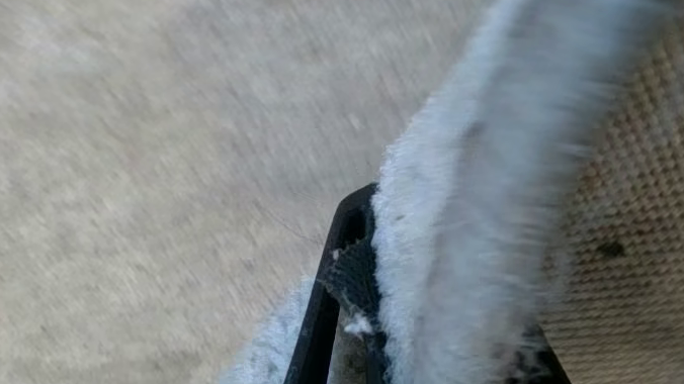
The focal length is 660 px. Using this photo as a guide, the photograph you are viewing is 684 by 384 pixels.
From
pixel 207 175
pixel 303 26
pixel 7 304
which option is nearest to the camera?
pixel 303 26

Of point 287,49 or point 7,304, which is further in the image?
point 7,304

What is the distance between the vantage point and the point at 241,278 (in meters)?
0.322

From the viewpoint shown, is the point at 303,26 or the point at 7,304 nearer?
the point at 303,26

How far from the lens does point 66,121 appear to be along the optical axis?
11.12 inches

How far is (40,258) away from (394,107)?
0.212 metres

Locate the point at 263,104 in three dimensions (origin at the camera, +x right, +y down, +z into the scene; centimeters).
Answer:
(-2.9, -3.3, 25.7)

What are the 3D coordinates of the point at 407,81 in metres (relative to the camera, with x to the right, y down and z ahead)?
(0.024, -0.039, 0.237)

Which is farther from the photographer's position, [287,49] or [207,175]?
[207,175]

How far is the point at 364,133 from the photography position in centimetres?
25.5

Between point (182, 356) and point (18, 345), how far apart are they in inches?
4.46

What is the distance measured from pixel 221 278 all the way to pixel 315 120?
11.0 cm

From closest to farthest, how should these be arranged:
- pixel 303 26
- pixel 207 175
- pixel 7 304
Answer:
pixel 303 26
pixel 207 175
pixel 7 304

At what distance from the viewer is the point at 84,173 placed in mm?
299

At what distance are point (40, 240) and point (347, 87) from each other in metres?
0.190

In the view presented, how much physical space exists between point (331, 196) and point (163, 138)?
74 mm

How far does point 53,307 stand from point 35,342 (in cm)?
4.3

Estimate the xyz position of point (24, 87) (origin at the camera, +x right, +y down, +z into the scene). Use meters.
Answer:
(-0.129, -0.042, 0.275)

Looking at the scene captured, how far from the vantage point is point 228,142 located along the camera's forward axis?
0.271 m

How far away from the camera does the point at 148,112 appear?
0.270 meters

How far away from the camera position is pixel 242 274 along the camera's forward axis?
1.049 ft

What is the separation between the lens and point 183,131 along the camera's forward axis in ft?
0.897

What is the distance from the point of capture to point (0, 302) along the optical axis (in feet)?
1.250
